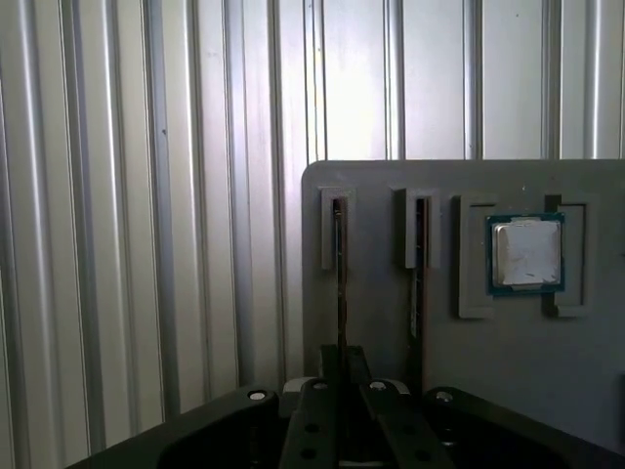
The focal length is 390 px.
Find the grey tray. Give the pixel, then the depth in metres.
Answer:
(381, 313), 0.191 metres

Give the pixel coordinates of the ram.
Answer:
[339, 283]

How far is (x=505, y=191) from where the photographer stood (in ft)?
0.614

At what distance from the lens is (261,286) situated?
194 millimetres

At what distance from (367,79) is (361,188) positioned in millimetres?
54

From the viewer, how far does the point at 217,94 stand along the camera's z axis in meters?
0.190

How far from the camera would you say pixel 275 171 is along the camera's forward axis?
0.191 metres

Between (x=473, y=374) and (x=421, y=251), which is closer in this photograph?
(x=421, y=251)

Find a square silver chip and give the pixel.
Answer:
[527,252]

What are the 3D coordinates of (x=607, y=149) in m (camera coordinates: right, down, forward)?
(0.148, -0.044, 0.191)

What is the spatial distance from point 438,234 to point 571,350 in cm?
9.8

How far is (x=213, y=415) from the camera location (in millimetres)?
96

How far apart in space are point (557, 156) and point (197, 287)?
0.192 m

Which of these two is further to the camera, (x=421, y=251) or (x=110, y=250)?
(x=110, y=250)

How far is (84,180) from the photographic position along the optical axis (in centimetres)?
19.1

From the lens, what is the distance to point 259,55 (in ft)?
0.619

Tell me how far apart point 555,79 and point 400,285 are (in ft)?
0.420

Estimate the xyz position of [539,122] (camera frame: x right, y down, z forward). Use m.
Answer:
(0.113, -0.058, 0.191)

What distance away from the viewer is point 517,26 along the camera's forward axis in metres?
0.189

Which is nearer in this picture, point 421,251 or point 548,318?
point 421,251
